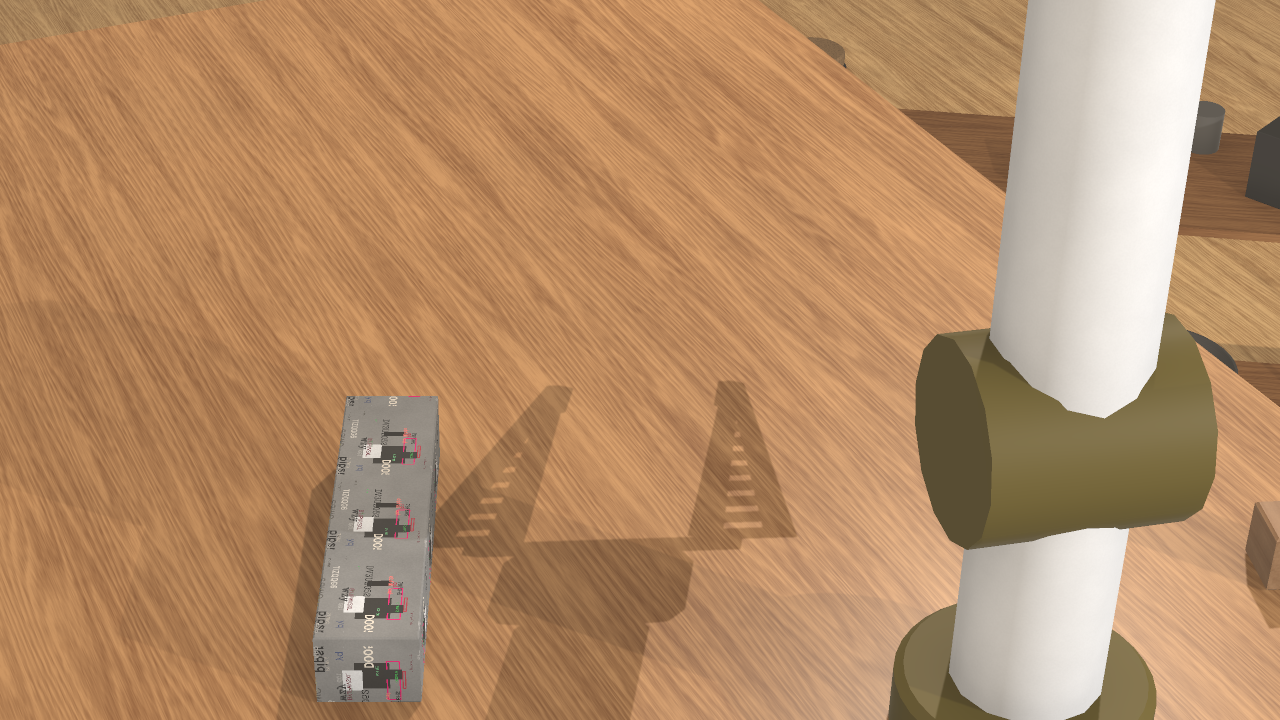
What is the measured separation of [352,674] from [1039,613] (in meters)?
0.299

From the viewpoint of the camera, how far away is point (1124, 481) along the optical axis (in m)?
0.878

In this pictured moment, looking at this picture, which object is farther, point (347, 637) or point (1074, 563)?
point (347, 637)

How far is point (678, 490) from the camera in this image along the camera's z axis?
1.147m

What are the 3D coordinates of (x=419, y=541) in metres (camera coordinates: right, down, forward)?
(-0.101, 0.083, 1.046)

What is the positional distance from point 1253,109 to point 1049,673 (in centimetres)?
266.1

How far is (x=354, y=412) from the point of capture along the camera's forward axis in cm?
113.3

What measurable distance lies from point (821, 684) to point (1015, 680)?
11.0cm

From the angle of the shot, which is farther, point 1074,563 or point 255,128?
point 255,128

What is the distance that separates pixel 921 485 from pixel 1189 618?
0.154 m

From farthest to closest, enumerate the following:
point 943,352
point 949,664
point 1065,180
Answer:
point 949,664 → point 943,352 → point 1065,180

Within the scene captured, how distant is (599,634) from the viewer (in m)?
1.050

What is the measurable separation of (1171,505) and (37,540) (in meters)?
0.541

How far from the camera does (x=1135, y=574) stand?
1.097m

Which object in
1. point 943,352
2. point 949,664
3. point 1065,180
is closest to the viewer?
point 1065,180

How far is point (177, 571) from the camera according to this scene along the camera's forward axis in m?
1.083

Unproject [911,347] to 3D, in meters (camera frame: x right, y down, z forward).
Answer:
(0.150, -0.007, 1.265)

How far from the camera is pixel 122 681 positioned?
1016 mm

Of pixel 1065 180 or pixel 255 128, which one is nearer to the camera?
pixel 1065 180

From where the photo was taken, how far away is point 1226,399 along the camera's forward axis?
122.8 centimetres

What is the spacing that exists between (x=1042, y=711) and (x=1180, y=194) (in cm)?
23.7

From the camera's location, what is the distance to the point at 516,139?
1.465 metres

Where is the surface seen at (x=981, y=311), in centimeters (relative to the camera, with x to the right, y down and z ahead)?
(19.4, -2.8, 129.9)
